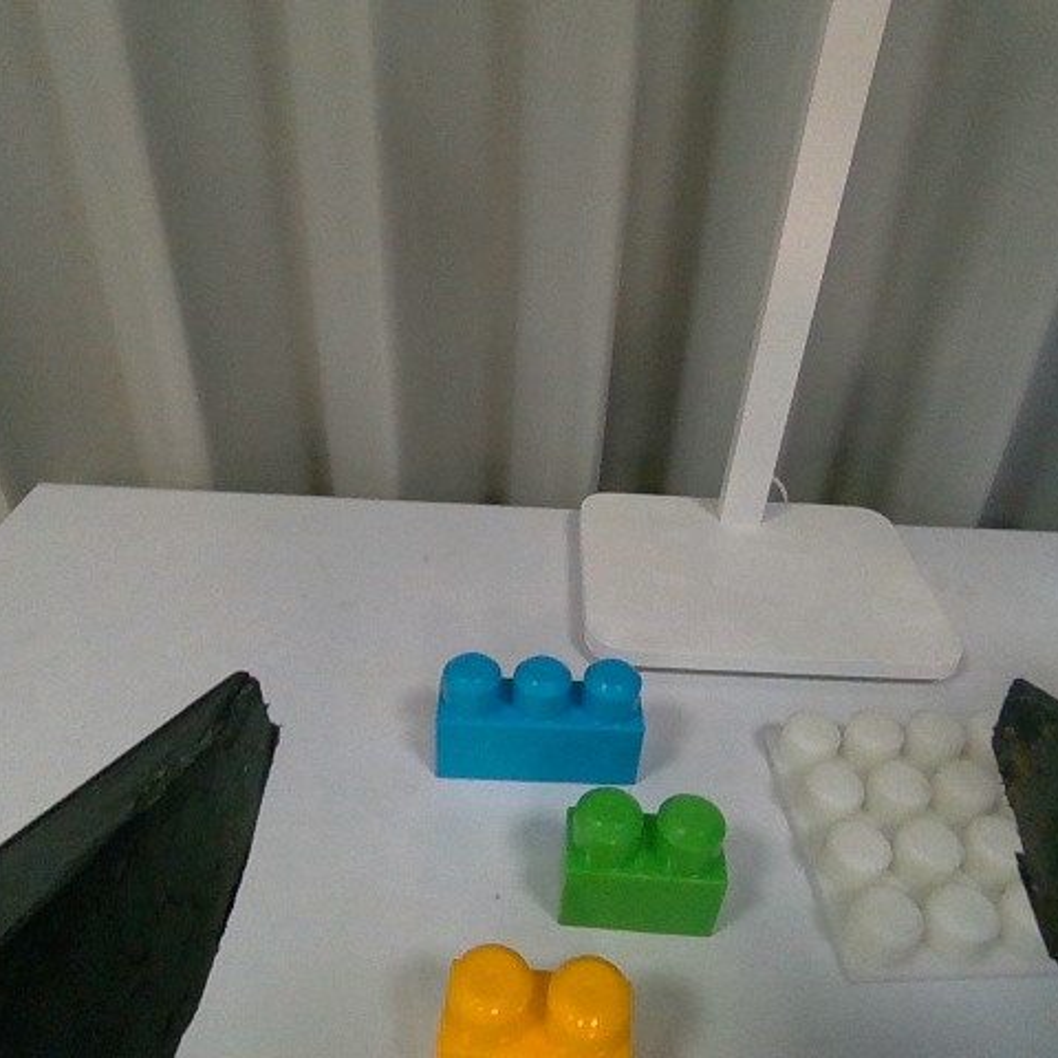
Teleop here, how wide is the green brick at column 642, row 871 so I can set the jaws? Tell me briefly. -> Somewhere near 6.3 cm.
Give the 3D distance separating the green brick at column 642, row 871 and the white flat-footed pole lamp at column 741, row 583. Tell me briefly. -> Roughly 25.0 cm in a straight line.
ok so the green brick at column 642, row 871 and the white flat-footed pole lamp at column 741, row 583, which one is further away from the camera in this shot
Answer in a sentence. -> The white flat-footed pole lamp sits farther back.
